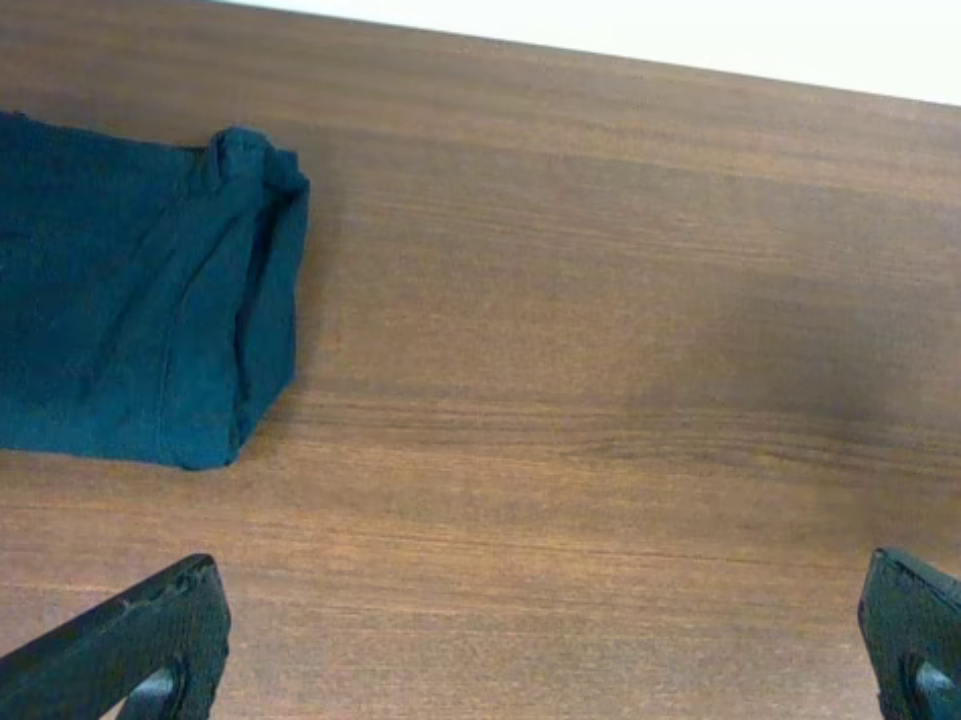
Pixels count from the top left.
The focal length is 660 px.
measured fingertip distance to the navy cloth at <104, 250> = 0.43 meters
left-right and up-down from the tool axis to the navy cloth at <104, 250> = 0.28 meters left, 0.05 meters down
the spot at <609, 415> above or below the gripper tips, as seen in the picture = above
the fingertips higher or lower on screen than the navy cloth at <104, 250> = lower
